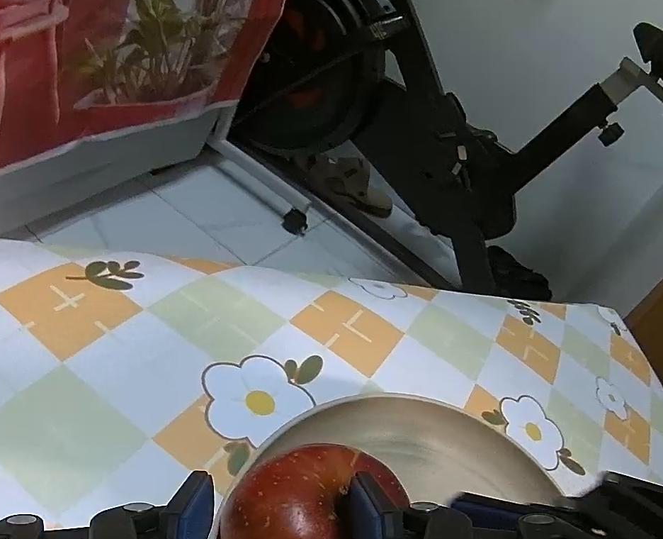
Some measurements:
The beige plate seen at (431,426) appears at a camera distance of 9.7 inches.
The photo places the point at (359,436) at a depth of 9.0 inches.
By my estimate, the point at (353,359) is 11.5 inches from the camera.
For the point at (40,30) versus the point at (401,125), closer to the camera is the point at (40,30).
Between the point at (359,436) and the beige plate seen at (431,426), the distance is 1.6 inches.
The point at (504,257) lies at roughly 52.5 inches from the camera.
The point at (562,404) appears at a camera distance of 13.6 inches.
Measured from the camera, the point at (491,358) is 13.6 inches away.
